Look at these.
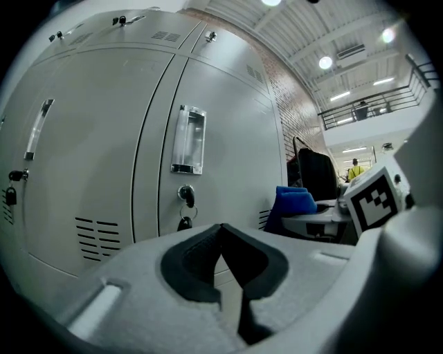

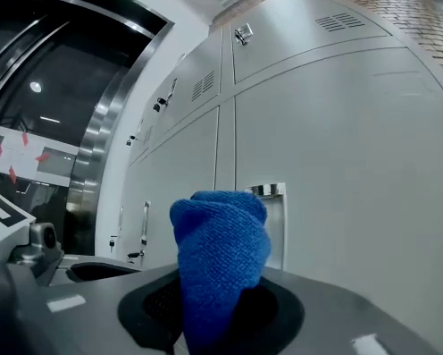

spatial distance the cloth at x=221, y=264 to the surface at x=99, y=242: 68.5 centimeters
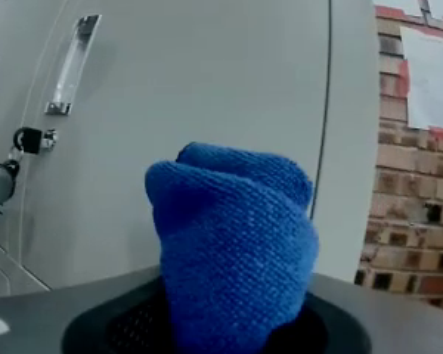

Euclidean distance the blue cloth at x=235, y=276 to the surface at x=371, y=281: 59.3 centimeters
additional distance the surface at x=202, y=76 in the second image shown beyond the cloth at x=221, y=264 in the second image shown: 24.8 centimeters
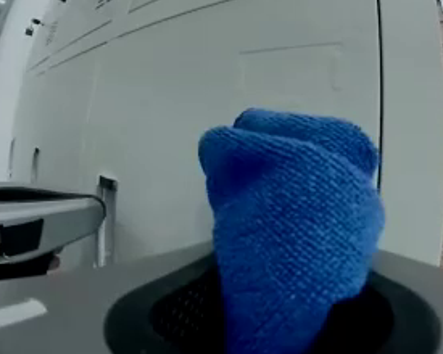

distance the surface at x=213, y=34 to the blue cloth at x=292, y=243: 15.4 centimeters
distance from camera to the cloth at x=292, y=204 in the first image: 15.9 centimeters
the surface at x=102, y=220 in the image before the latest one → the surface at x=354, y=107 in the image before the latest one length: 18.4 centimeters
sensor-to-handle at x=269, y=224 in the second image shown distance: 11.7 centimeters
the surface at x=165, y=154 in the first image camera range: 12.3 centimeters
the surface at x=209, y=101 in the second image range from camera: 24.1 centimeters
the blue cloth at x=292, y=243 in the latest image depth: 6.1 centimeters
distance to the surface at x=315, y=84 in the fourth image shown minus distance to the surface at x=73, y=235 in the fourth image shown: -6.8 centimeters
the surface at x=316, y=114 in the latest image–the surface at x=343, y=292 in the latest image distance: 8.4 centimeters
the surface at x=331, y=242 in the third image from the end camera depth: 8.1 centimeters
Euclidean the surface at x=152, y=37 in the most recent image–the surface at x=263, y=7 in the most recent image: 11.8 centimeters
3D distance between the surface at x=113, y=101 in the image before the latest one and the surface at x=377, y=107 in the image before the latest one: 18.1 centimeters
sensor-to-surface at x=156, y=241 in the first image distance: 6.5 centimeters
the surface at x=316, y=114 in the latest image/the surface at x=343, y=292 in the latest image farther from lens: the surface at x=316, y=114 in the latest image
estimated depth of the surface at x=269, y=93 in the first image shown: 27.5 centimeters
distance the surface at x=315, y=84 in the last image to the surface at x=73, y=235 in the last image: 19.6 centimeters
